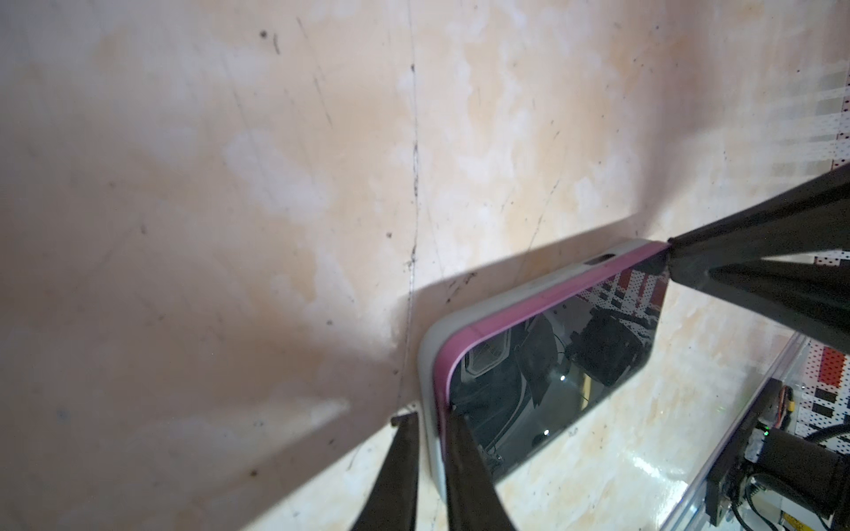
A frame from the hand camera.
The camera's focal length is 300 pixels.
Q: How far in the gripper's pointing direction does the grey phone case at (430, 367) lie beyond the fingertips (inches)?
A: 0.4in
